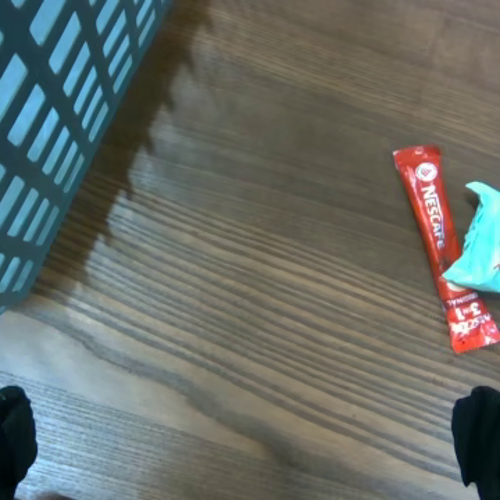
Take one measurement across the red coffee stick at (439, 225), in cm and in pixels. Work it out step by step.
Physical span: about 15.3 cm
Opposite edges: (416, 148), (478, 348)
Apparent span = sqrt((478 - 416)^2 + (348 - 148)^2) = 209 px
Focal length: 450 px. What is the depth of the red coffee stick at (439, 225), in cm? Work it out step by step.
Distance = focal length * physical span / apparent span = 450 * 15.3 / 209 = 32.9 cm
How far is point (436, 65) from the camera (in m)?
0.356
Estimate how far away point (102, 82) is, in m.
0.266
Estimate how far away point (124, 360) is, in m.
0.311
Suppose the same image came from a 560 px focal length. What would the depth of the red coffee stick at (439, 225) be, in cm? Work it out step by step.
Distance = focal length * physical span / apparent span = 560 * 15.3 / 209 = 41.0 cm
